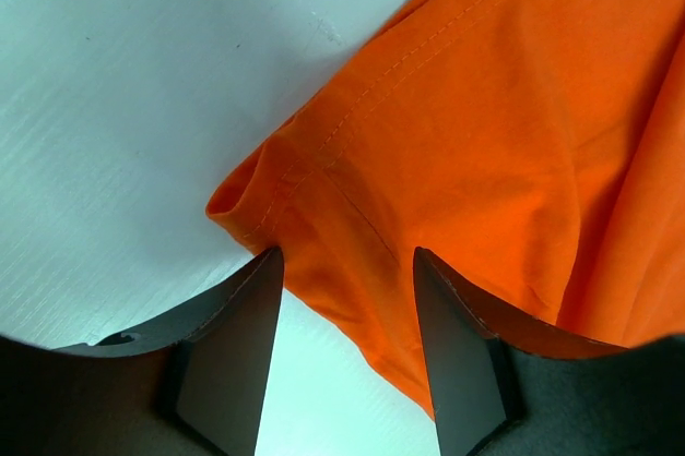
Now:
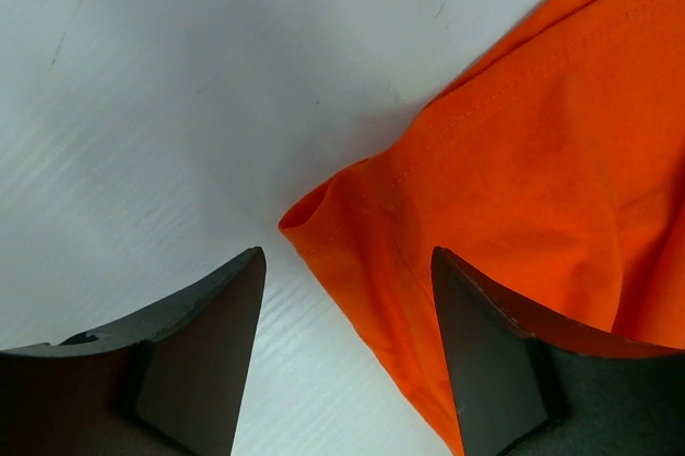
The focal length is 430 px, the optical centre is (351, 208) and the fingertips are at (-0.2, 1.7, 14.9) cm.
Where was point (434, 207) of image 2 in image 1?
[381, 158]
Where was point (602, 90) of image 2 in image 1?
[558, 17]
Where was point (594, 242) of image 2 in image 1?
[552, 186]
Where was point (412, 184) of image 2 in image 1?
[355, 135]
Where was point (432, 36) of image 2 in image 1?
out of view
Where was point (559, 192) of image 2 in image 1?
[515, 134]
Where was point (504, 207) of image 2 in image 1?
[457, 154]
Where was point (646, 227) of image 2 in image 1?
[604, 166]
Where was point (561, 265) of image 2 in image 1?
[518, 212]
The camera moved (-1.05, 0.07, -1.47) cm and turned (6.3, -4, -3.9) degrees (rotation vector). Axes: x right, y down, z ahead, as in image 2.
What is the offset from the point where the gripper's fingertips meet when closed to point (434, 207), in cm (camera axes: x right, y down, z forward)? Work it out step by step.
Same point in image 1: (381, 158)
Lens distortion: small
Corrected for the turn = (381, 158) rotated by (-6.3, 4, 3.9) degrees = (413, 208)
Disparity in x = 413 - 434 = -21 px
Pixels from centre = 413 - 351 = 62 px
Depth = (focal length * move right - pixels from centre * move ahead) / disparity = (430 * (-1.05) - 62 * (-1.47)) / (-21) = (-451.5 - (-91.14)) / (-21) = -360.36 / (-21) = 17.2 cm
Right of the camera = (x - centre x) * depth / focal length = (434 - 351) * 17.2 / 430 = 3.3 cm
Down from the camera = (y - centre y) * depth / focal length = (207 - 208) * 17.2 / 430 = 0.0 cm
Offset = (right, down, depth) - fingertips = (3.3, 0.0, 17.2) - (-0.2, 1.7, 14.9) = (3.5, -1.7, 2.3) cm
Would closing now pinch that exact spot? no
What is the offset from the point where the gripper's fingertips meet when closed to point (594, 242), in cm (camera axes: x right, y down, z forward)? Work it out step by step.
Same point in image 1: (552, 186)
Lens distortion: small
Corrected for the turn = (552, 186) rotated by (-6.3, 4, 3.9) degrees = (590, 249)
Disparity in y = 249 - 242 = 7 px, too small to triangulate
Estimated depth: about 18.8 cm
Right of the camera: about 10.8 cm
Down from the camera: about 1.5 cm
Offset = (right, down, depth) - fingertips = (10.8, 1.5, 18.8) - (-0.2, 1.7, 14.9) = (11.0, -0.2, 3.9) cm
Would closing now pinch that exact spot? no
